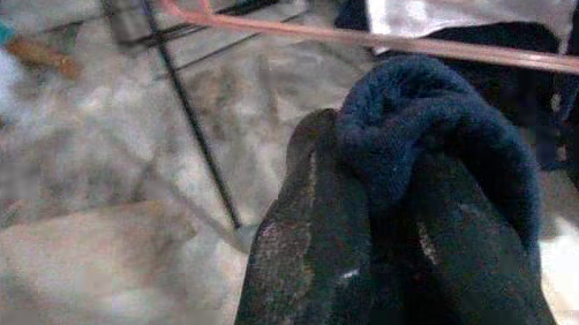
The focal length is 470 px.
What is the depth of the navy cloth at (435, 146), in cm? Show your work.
True span ≈ 3.3 cm
Edges: (339, 117), (537, 178)
Apparent span = √((537 − 339)² + (178 − 117)²) = 207 px
Depth = focal length × true span / apparent span = 470 × 3.3 / 207 = 7.5 cm
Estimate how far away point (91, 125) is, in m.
1.12
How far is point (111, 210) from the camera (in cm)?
94.1
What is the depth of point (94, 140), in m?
1.08
